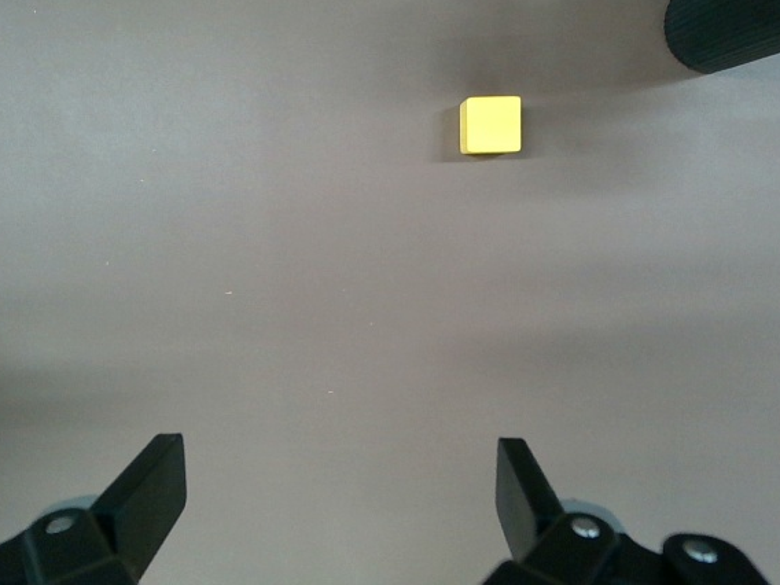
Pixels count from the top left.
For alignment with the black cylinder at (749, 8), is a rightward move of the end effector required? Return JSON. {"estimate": true}
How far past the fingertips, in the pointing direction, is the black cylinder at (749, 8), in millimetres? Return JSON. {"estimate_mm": 257}
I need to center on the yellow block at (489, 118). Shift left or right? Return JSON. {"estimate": "right"}
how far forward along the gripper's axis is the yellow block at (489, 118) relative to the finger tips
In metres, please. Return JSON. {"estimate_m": 0.337}
